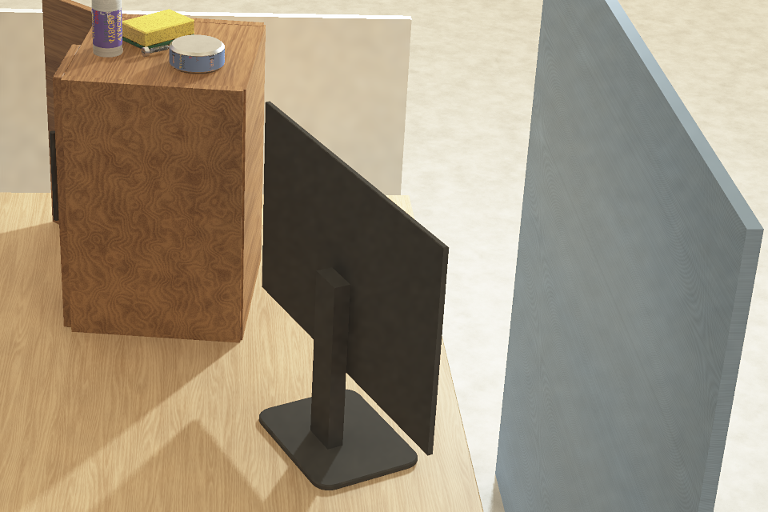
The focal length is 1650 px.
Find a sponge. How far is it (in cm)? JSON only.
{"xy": [157, 29], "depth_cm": 261.2}
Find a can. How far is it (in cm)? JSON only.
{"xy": [197, 54], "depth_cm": 251.8}
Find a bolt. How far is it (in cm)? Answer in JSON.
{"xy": [148, 51], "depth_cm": 258.0}
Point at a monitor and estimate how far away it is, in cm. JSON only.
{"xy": [350, 310], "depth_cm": 232.1}
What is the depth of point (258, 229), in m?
2.85
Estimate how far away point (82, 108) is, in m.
2.51
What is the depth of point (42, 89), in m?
3.26
